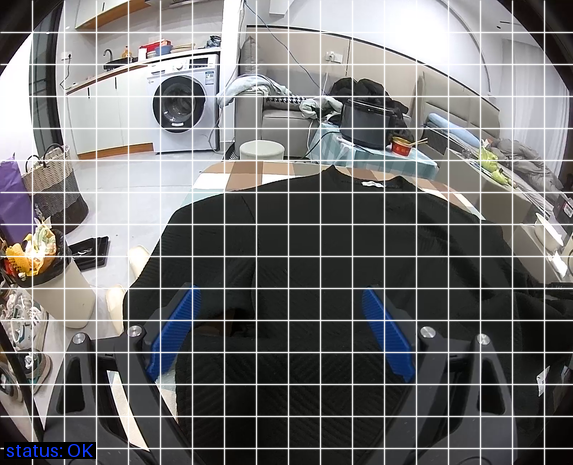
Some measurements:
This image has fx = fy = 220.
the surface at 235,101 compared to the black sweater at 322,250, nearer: the black sweater at 322,250
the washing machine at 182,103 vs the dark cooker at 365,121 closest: the dark cooker
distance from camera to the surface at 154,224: 104.5 centimetres
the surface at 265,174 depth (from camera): 41.7 centimetres
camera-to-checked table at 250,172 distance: 42.4 centimetres
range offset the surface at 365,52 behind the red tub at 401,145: 91.9 centimetres
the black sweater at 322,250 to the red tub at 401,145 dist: 108.7 centimetres
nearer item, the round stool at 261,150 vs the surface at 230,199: the surface at 230,199
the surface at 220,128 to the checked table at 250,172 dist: 169.8 centimetres
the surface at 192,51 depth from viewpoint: 134.9 centimetres
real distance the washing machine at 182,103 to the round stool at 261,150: 100.1 centimetres
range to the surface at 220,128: 183.7 centimetres
